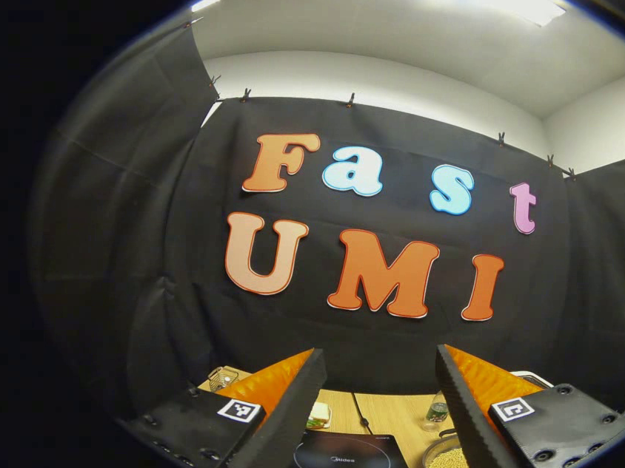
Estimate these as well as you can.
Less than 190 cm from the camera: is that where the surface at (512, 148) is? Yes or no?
Yes.
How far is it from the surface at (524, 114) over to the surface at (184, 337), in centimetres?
372.1 cm.
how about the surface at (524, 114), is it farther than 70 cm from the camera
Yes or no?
Yes.
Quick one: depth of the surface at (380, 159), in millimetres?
905 mm.
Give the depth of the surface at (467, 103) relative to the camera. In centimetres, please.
169.7 cm.
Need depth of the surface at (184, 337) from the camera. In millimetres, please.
775 mm.
